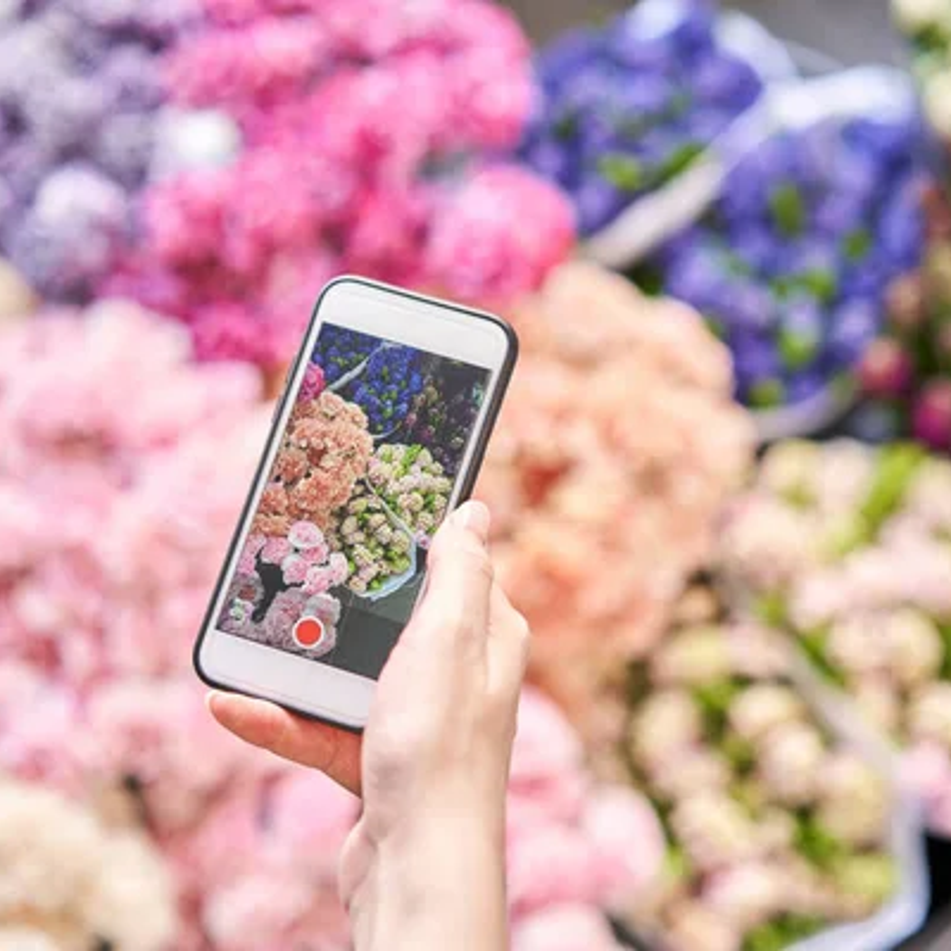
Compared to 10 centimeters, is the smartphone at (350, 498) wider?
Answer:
no
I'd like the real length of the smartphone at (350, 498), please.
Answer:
14 centimeters
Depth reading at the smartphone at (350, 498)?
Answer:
62 centimeters
